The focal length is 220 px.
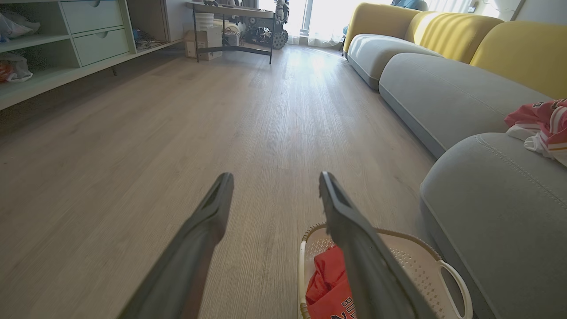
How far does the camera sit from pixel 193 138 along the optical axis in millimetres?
1007

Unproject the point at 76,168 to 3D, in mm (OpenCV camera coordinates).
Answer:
(-756, 55, 773)

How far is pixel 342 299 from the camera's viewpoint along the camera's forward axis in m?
0.420

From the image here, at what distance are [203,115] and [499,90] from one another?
4.571 ft

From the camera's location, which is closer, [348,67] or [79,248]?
[79,248]

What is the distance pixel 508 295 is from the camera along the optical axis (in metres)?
0.382

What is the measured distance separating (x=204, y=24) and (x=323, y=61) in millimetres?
1428

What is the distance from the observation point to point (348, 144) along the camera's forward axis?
1.100m

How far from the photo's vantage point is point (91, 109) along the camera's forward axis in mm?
1142

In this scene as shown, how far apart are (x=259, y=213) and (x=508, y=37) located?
1.852 m

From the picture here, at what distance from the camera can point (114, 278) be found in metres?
0.488

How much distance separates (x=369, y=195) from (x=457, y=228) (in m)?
0.306

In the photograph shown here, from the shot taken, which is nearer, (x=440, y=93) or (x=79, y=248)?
(x=79, y=248)

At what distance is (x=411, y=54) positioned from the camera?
1.478m

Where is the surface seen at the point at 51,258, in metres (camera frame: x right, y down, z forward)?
(-0.570, 0.262, 0.504)

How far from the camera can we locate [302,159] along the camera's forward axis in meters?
0.952

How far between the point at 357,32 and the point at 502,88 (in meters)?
2.173

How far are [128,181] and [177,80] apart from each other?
1.114m

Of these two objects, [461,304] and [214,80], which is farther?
[214,80]

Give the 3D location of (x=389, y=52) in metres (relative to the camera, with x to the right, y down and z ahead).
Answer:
(0.852, -0.800, 1.695)

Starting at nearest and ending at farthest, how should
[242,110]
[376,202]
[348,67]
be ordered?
[376,202]
[242,110]
[348,67]

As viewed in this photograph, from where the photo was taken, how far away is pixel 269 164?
2.939 ft

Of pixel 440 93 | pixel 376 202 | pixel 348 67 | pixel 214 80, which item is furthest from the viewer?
pixel 348 67
